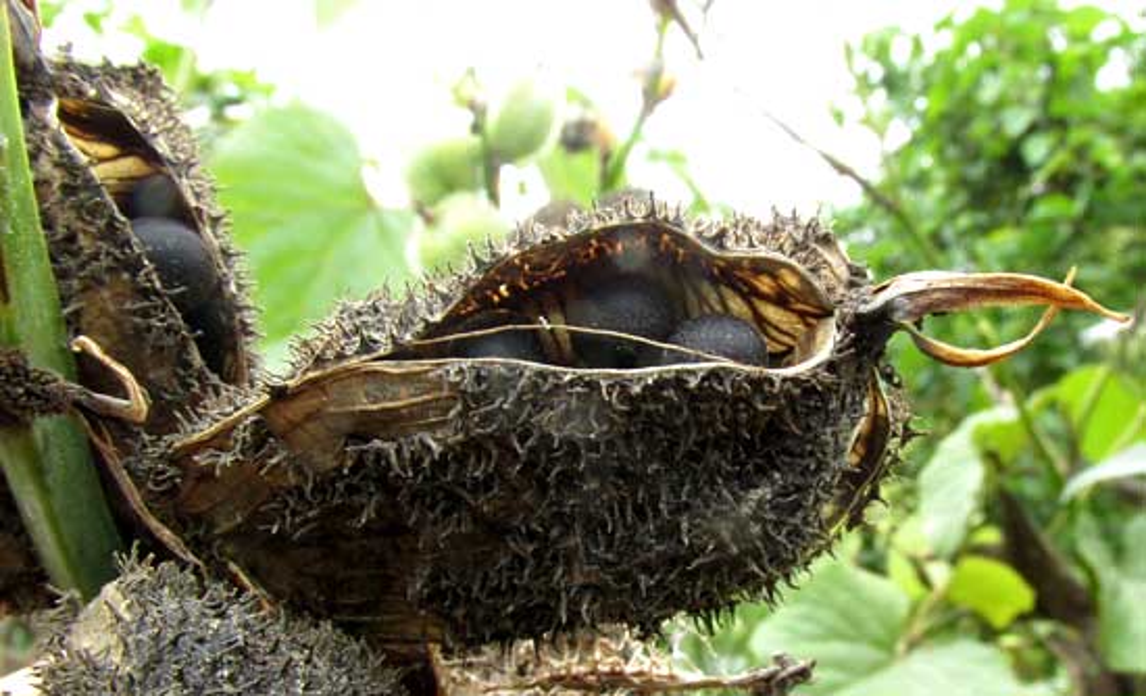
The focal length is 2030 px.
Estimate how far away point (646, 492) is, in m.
0.088
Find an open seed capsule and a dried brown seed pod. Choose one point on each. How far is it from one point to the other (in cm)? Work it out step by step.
Open seed capsule: at (144, 259), depth ≈ 9.8 cm
Dried brown seed pod: at (565, 438), depth ≈ 8.6 cm
Offset across the image ≈ 2.2 cm
Depth offset = 9.8 − 8.6 = 1.2 cm
Total distance = √(offset across the image² + depth offset²) = √(2.2² + 1.2²) = 2.5 cm
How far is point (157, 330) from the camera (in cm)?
9.8
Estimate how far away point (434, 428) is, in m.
0.088
